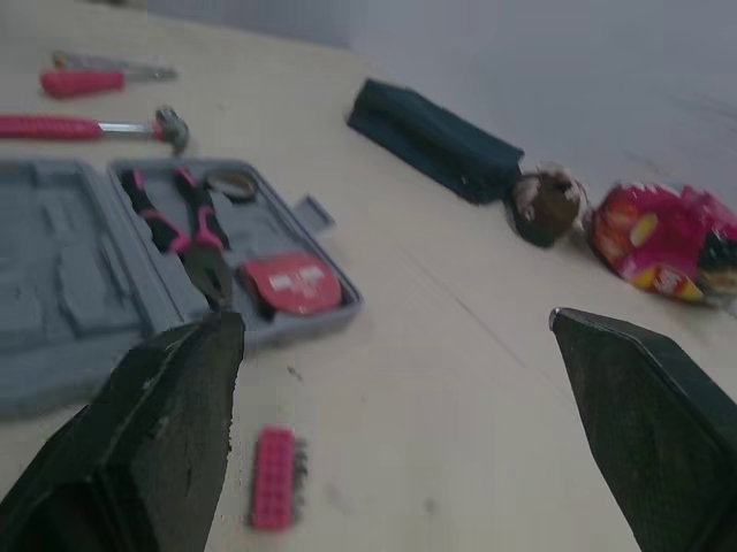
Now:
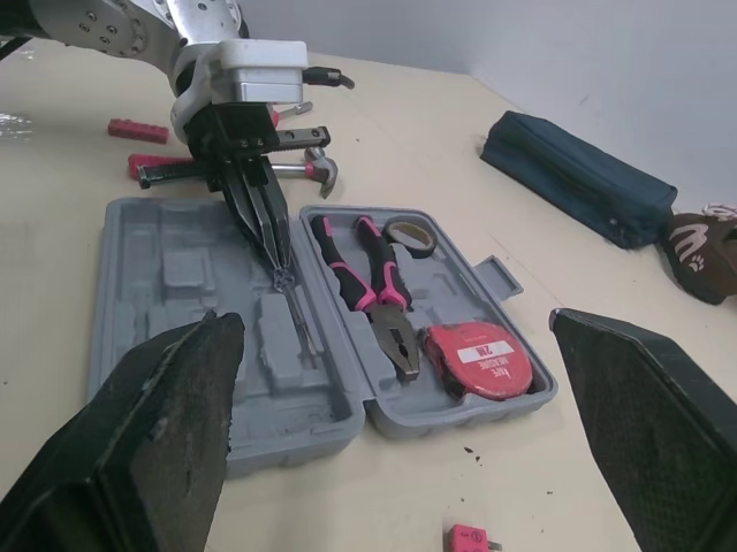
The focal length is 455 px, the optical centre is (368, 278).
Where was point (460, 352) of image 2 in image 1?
[272, 281]
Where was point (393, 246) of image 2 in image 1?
[211, 195]
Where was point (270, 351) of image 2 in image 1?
[70, 296]
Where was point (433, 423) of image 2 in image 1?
hidden
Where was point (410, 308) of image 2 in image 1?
[228, 249]
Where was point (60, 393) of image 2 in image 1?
out of view
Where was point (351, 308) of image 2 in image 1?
[163, 252]
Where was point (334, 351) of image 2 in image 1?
[142, 290]
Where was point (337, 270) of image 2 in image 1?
[149, 219]
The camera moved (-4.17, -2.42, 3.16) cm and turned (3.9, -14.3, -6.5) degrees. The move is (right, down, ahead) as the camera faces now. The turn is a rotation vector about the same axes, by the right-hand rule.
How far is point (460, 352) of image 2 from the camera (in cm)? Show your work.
Same point in image 1: (272, 281)
Lens distortion: small
Without the rotation = (272, 281) rotated by (-3.9, 14.3, 6.5) degrees = (385, 307)
Parallax in x = 385 - 460 = -75 px
Pixels from centre = 385 - 368 = 17 px
Depth = (focal length · move right - pixels from centre · move ahead) / parallax = (455 · (-4.17) - 17 · 3.16) / (-75) = (-1897.35 - 53.72) / (-75) = -1951.07 / (-75) = 26.0 cm
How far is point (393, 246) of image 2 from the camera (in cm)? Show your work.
Same point in image 1: (211, 195)
Lens distortion: small
Without the rotation = (211, 195) rotated by (-3.9, 14.3, 6.5) degrees = (339, 220)
Parallax in x = 339 - 393 = -54 px
Pixels from centre = 339 - 368 = -29 px
Depth = (focal length · move right - pixels from centre · move ahead) / parallax = (455 · (-4.17) - (-29) · 3.16) / (-54) = (-1897.35 - (-91.64)) / (-54) = -1805.71 / (-54) = 33.4 cm
